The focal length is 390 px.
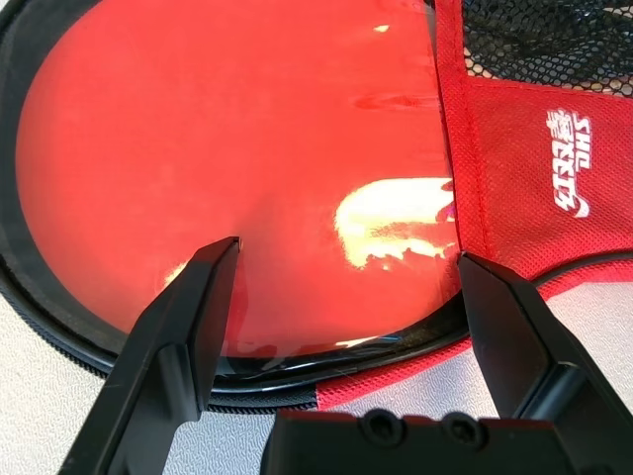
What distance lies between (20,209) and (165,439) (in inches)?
3.88

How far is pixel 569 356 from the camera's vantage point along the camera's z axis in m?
0.078

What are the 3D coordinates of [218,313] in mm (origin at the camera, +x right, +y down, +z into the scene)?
(-26, 19, 102)

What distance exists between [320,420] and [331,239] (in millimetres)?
87

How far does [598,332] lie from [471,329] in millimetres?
65

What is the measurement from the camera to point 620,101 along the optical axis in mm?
151

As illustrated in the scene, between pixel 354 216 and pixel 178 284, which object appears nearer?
pixel 178 284

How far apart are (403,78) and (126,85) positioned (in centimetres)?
11.0

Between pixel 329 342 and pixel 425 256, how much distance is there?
0.045 meters

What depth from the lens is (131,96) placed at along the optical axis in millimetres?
149

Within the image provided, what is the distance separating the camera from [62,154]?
0.137 m

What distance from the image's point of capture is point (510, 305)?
0.095 metres

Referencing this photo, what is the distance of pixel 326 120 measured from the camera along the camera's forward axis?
0.511 feet

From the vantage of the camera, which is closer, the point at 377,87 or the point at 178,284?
the point at 178,284

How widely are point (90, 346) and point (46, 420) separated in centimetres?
2.6

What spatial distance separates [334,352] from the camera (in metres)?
0.133

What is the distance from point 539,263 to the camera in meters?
0.134

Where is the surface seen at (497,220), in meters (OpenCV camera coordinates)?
(0.064, -0.007, 0.138)

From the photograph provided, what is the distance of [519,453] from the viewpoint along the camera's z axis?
0.185 ft

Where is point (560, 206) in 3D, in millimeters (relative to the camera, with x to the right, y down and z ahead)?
(87, -12, 138)
